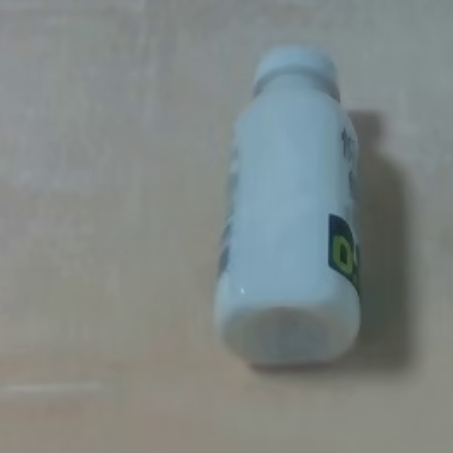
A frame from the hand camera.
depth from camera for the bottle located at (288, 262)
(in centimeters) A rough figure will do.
41
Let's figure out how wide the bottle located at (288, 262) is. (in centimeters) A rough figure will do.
5
